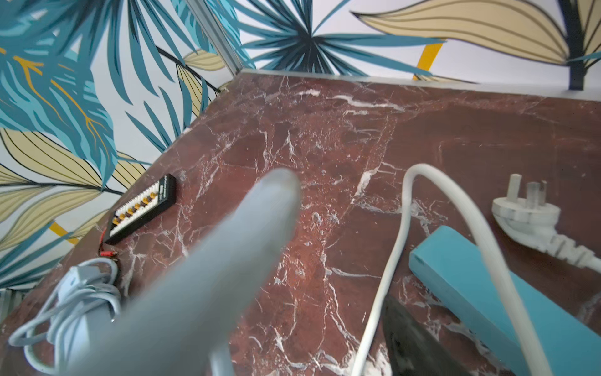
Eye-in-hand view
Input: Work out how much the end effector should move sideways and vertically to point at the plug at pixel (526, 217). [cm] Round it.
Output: right 17 cm and up 0 cm
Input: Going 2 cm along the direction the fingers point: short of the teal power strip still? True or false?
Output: true
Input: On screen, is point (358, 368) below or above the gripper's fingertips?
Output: below
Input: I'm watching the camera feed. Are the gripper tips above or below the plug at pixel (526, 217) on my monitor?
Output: below
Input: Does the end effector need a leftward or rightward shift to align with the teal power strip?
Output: right
